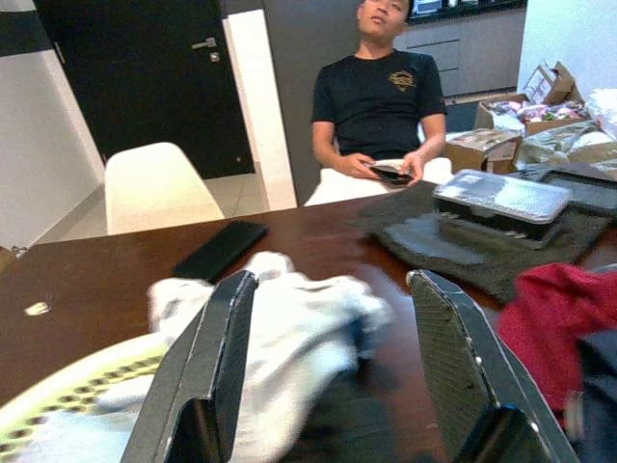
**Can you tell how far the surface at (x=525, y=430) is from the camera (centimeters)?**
Approx. 6.4 cm.

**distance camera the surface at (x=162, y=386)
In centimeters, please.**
Approx. 7.0 cm.

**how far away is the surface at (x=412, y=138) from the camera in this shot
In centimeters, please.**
Approx. 127.5 cm.

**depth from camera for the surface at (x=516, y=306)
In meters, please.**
Approx. 0.390 m.

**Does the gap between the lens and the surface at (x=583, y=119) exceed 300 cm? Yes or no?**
No.

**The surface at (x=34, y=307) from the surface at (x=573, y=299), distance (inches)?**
Approx. 25.8 in.

